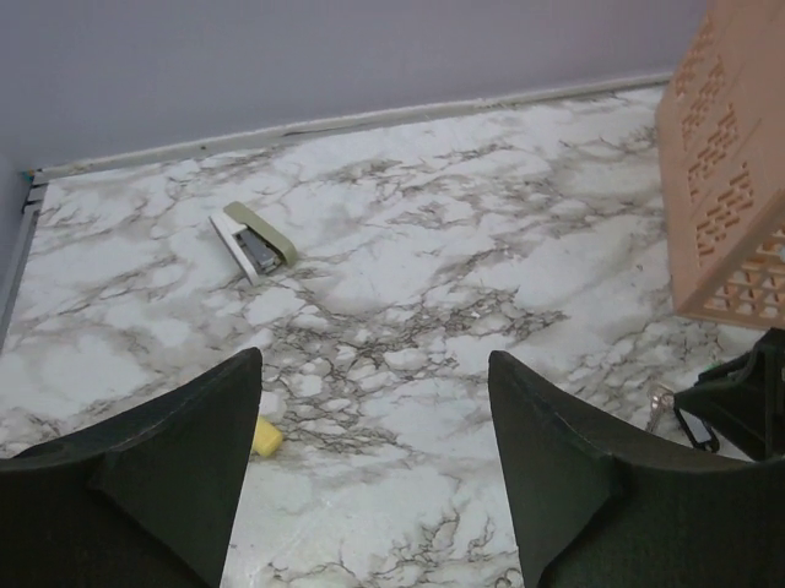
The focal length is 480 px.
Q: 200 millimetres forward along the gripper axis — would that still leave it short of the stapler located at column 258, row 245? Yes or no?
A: Yes
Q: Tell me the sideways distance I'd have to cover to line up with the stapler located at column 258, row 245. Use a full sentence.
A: For the fingers to line up with the stapler located at column 258, row 245, the hand should shift 137 millimetres left.
